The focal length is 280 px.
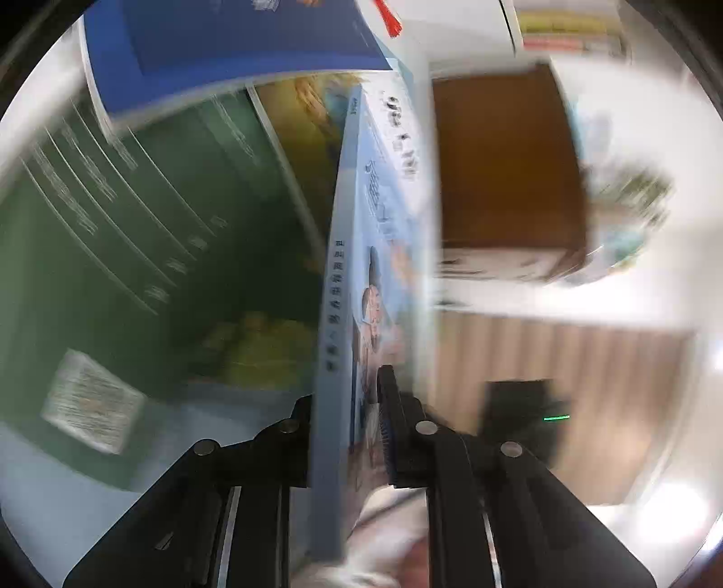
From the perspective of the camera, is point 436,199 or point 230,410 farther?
point 436,199

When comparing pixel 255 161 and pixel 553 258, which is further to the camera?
pixel 553 258

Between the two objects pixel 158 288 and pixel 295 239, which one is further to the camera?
pixel 295 239

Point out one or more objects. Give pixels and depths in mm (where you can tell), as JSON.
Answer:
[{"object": "dark blue book", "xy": [225, 40]}, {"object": "brown cabinet", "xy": [502, 158], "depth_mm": 365}, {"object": "green book", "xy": [135, 249], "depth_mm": 68}]

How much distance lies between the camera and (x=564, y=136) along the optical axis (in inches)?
11.52

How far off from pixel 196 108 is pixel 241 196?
44mm

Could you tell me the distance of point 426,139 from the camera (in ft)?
1.083

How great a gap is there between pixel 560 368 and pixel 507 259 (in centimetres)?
127.2

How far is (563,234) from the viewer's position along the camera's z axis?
31.7 centimetres

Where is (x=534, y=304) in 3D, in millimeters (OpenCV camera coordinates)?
(1014, 17, 1376)

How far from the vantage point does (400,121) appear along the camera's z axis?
218 millimetres

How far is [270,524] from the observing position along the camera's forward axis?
4.4cm

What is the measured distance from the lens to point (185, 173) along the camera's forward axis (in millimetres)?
79

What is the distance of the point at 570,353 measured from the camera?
4.103ft

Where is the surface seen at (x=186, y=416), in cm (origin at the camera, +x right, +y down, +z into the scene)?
(-6.9, 4.7, 9.0)

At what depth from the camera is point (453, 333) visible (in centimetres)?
168.8

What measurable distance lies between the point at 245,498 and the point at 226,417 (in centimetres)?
6.6

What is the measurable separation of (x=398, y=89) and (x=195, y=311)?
265mm
